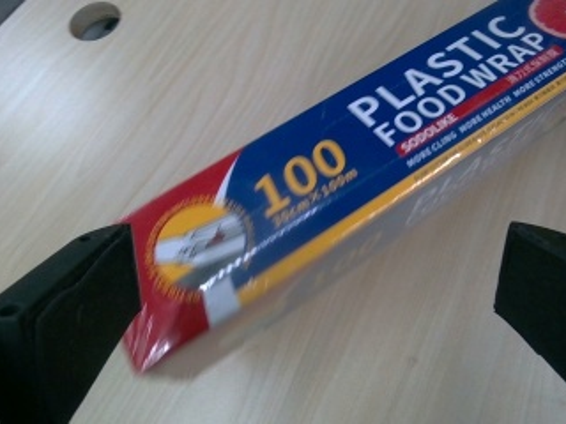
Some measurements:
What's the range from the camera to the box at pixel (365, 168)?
The camera is 14.0cm from the box at pixel (365, 168).
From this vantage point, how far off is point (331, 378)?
22.6cm, roughly.
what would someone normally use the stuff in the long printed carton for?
it's used for covering or wrapping food to keep it fresh.
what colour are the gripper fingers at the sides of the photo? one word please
black
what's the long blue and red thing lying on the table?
a box of plastic food wrap
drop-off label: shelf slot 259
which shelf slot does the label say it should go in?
it should go in shelf slot 259.
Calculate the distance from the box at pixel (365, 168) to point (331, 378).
Roughly 14.3cm in a straight line.
